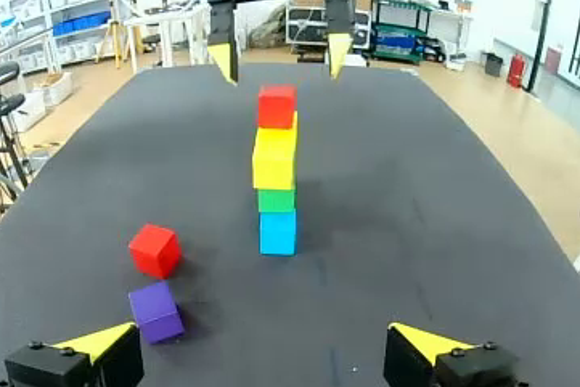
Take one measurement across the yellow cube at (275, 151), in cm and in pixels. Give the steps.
Real span ≈ 3.0 cm
Edges: (254, 151), (294, 151)
Apparent span = 294 - 254 = 40 px
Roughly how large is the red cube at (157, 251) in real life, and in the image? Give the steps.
Real span ≈ 4.2 cm
Edges: (133, 239), (178, 262)
Apparent span = sqrt((178 - 133)^2 + (262 - 239)^2) = 51 px
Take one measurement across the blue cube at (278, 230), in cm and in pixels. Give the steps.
Real span ≈ 3.7 cm
Edges: (278, 212), (278, 254)
Apparent span = 254 - 212 = 42 px
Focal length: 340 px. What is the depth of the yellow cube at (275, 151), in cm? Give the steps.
Depth = focal length * real span / apparent span = 340 * 3.0 / 40 = 25.5 cm
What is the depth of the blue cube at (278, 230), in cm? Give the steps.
Depth = focal length * real span / apparent span = 340 * 3.7 / 42 = 30.0 cm
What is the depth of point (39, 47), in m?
3.521
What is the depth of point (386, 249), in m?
0.300
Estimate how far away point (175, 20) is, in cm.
193.4
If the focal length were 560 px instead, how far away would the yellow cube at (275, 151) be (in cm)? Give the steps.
Depth = focal length * real span / apparent span = 560 * 3.0 / 40 = 42.0 cm
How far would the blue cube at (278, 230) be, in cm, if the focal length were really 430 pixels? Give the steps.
Depth = focal length * real span / apparent span = 430 * 3.7 / 42 = 37.9 cm
